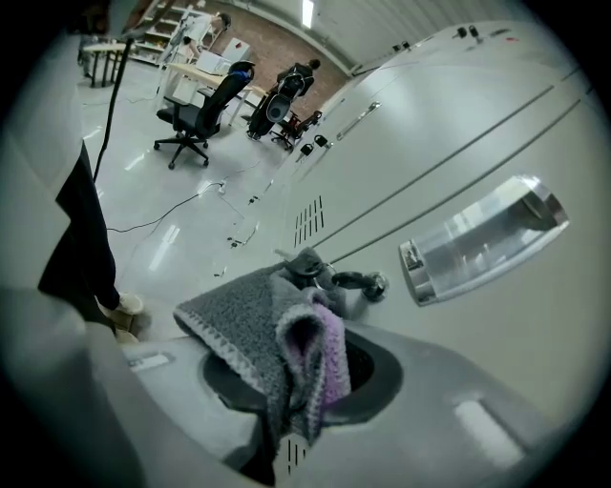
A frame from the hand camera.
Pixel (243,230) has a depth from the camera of 67.9 centimetres.
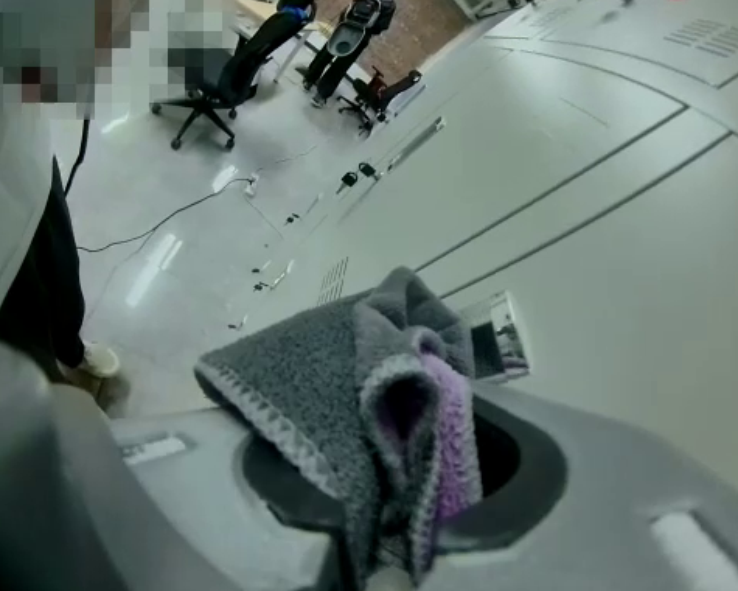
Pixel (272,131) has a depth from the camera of 172.6 centimetres.
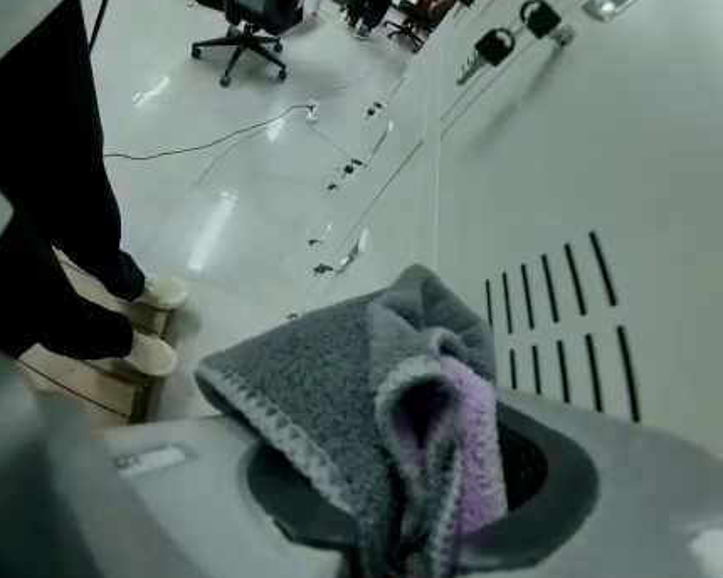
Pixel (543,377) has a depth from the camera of 7.9 centimetres.
